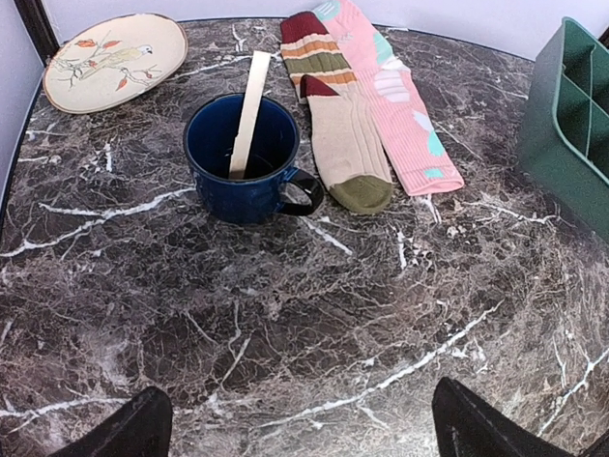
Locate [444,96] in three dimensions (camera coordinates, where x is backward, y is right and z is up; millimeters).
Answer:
(-433, 206, 194)

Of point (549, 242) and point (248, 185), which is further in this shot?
point (549, 242)

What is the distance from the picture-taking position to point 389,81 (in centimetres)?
40.1

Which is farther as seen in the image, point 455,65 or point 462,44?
point 462,44

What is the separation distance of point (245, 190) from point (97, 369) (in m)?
0.20

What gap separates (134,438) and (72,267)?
261mm

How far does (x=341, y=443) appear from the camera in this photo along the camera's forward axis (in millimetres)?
241

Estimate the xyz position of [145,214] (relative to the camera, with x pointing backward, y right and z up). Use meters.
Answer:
(-0.291, -0.151, 0.013)

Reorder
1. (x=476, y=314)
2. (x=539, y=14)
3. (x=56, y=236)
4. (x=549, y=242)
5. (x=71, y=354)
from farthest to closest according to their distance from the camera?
1. (x=539, y=14)
2. (x=549, y=242)
3. (x=476, y=314)
4. (x=56, y=236)
5. (x=71, y=354)

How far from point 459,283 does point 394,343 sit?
99 millimetres

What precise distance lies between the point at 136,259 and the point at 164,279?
1.34 inches

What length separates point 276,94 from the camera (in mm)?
376

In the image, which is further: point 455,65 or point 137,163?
point 455,65

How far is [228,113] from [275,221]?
108 millimetres

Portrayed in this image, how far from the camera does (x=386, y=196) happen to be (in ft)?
1.07

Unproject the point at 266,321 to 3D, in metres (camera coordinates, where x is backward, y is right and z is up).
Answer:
(-0.274, -0.032, -0.079)

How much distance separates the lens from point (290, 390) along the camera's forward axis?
254mm

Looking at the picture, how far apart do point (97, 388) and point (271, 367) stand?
0.15 meters

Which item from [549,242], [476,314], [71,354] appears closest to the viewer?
[71,354]

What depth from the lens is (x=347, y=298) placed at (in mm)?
294

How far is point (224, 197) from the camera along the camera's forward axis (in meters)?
0.25

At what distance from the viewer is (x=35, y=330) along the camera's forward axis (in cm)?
22.7

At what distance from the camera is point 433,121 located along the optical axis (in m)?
0.41
